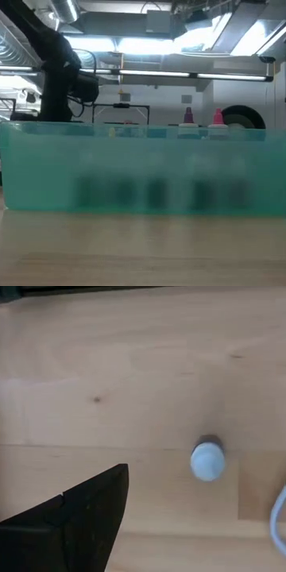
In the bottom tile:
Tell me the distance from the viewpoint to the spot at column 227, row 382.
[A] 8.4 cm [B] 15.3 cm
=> [B] 15.3 cm
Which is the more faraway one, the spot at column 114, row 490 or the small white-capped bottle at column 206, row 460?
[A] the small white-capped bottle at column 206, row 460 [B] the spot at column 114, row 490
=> [A] the small white-capped bottle at column 206, row 460
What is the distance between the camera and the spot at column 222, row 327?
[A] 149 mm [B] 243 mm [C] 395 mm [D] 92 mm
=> [A] 149 mm
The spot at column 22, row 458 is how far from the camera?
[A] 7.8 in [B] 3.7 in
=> [A] 7.8 in
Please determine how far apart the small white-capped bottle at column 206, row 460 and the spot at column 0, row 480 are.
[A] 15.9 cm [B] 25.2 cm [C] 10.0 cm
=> [A] 15.9 cm
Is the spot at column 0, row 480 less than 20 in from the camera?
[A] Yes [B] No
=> [A] Yes
